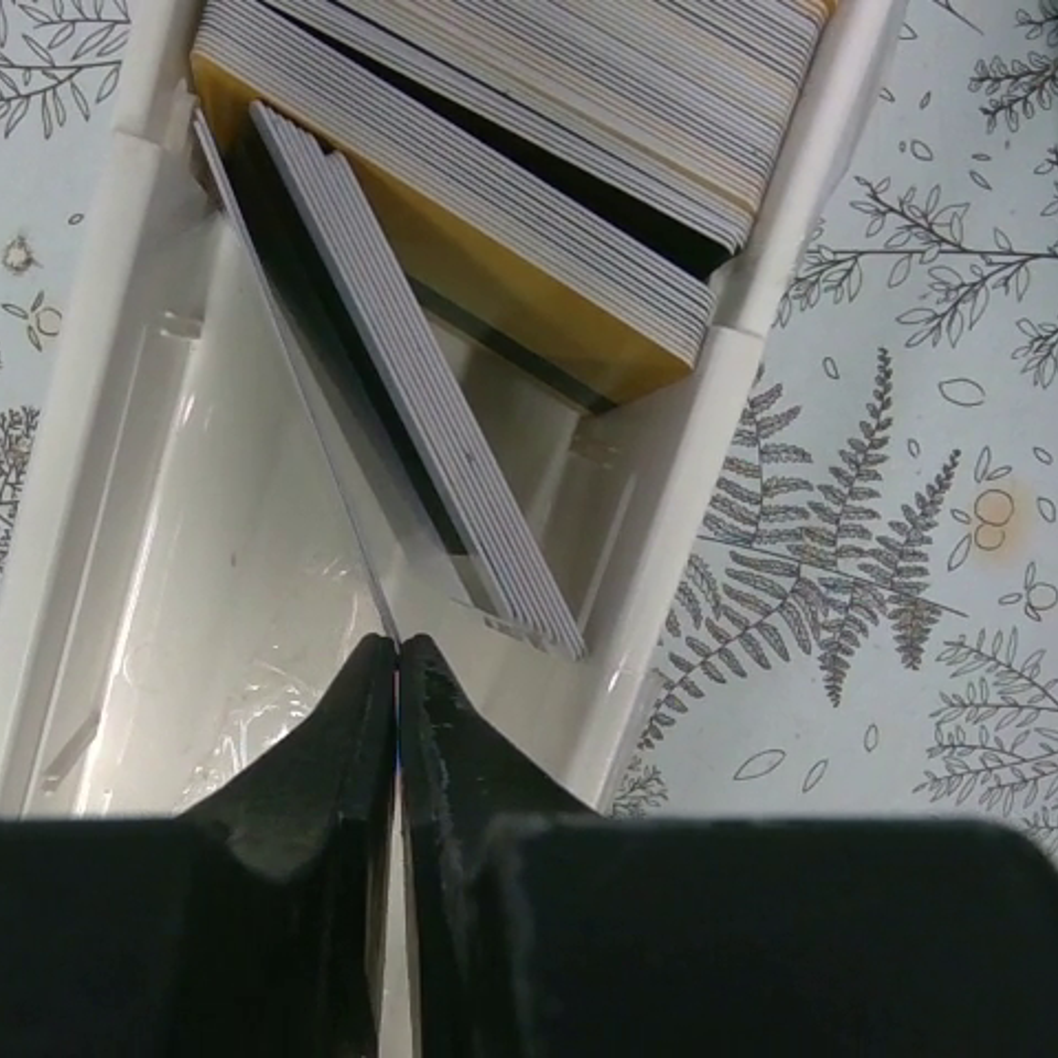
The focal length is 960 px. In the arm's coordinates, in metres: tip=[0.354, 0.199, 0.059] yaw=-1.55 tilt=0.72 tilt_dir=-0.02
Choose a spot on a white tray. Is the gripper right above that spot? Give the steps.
White tray: at (188, 611)
Going straight down, the gripper lands at: (390, 589)
Error right in the picture: about -0.043 m
Error up in the picture: about -0.005 m
Picture right, in the arm's axes = (cos(yaw), sin(yaw)) = (cos(-1.55), sin(-1.55)) = (0.021, -1.000)
Picture up, in the arm's axes = (-sin(yaw), cos(yaw)) = (1.000, 0.021)
Move = error right * picture right + error up * picture up = -0.043 * (0.021, -1.000) + (-0.005) * (1.000, 0.021) = (-0.006, 0.043) m
Target = tip + move = (0.354, 0.199) + (-0.006, 0.043) = (0.348, 0.242) m
Length of the move = sqrt((-0.006)^2 + 0.043^2) = 0.043 m
Lined up (within 0.02 m)? 0.043 >= 0.02, so no
